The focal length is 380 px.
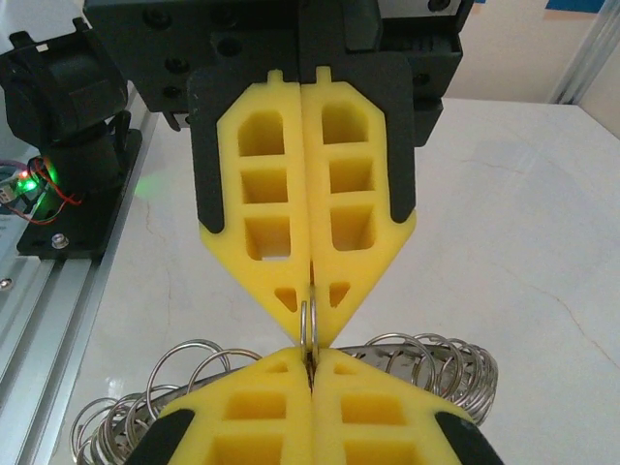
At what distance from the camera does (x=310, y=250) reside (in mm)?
90

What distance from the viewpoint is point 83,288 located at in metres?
0.318

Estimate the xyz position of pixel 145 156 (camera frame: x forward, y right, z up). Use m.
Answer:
(0.447, -0.191, 0.090)

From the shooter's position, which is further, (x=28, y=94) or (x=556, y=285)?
(x=556, y=285)

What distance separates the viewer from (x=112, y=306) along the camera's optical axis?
30.5cm

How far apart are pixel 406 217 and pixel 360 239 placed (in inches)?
0.65

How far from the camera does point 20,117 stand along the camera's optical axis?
30.0 centimetres

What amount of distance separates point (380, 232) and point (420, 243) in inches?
12.44

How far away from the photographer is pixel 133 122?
0.493 metres

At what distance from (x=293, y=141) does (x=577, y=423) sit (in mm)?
318

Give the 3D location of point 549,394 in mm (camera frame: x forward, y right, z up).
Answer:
(289, 185, -125)

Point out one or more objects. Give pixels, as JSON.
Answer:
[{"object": "keyring", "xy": [436, 363]}]

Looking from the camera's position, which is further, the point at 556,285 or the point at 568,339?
the point at 556,285

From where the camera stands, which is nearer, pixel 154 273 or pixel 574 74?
pixel 154 273

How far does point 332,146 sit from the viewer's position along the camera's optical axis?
0.090 m

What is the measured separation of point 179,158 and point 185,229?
11.9 cm

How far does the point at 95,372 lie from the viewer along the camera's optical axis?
10.55 inches

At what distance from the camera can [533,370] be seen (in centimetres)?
30.1
